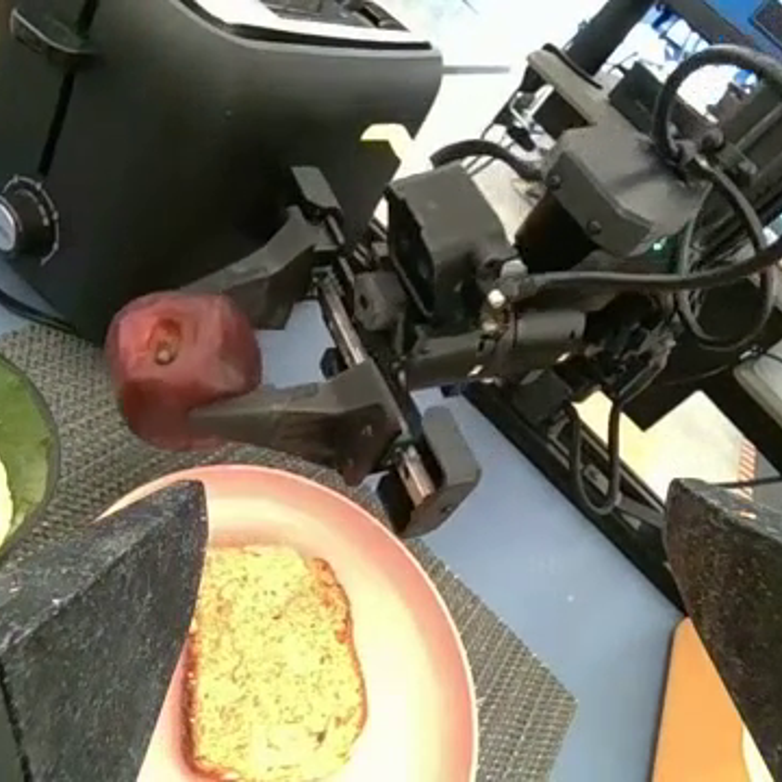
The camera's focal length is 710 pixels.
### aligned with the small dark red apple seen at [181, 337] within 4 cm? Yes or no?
No.

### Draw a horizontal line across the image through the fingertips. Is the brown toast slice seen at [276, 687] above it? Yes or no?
No.

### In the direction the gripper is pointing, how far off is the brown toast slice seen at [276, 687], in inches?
Ignoring sideways offset, the brown toast slice seen at [276, 687] is ahead of the fingertips along the gripper's pointing direction by 5.5 in.

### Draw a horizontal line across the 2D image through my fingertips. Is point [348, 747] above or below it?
Point [348, 747] appears below the fingertips in the 2D image.

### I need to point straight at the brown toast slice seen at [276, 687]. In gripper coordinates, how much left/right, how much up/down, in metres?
Aligning the claw with the brown toast slice seen at [276, 687] in the gripper's own frame takes 0.053 m left and 0.161 m down.

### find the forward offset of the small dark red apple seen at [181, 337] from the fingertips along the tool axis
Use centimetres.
The fingertips would draw even with the small dark red apple seen at [181, 337] after a forward move of 16.4 cm.

